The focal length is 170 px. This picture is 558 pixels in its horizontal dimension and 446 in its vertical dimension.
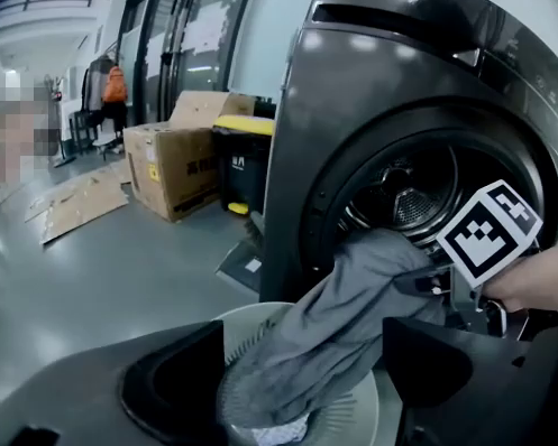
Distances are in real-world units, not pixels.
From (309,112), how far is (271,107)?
55.12 inches

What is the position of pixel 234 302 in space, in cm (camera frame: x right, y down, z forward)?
(-17.1, 28.7, 58.3)

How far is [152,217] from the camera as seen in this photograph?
904 mm

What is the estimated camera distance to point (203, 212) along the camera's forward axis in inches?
40.43

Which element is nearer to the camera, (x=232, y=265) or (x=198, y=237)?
(x=232, y=265)

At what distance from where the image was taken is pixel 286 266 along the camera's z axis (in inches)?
12.68

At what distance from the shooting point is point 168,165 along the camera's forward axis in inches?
29.89

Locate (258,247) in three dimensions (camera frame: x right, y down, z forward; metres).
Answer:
(-0.090, 0.105, 0.741)

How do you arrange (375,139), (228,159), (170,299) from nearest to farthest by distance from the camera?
1. (375,139)
2. (170,299)
3. (228,159)

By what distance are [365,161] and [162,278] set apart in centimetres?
77.6

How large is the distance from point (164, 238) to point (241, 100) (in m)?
0.931

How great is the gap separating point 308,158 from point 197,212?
966 millimetres

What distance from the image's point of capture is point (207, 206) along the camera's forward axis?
1.081 m

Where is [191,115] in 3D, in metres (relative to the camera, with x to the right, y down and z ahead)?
(-0.571, -0.687, 0.967)

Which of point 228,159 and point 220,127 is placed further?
point 228,159

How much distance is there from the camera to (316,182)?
0.224 metres

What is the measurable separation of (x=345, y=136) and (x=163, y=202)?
37.55 inches

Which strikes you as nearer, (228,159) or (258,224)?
(258,224)

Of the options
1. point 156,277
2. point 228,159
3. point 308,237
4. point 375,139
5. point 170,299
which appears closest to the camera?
point 375,139

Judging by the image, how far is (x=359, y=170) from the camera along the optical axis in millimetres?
197

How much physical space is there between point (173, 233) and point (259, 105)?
120.7 cm

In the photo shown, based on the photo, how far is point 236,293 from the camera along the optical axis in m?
0.617

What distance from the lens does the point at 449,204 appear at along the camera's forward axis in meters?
0.463
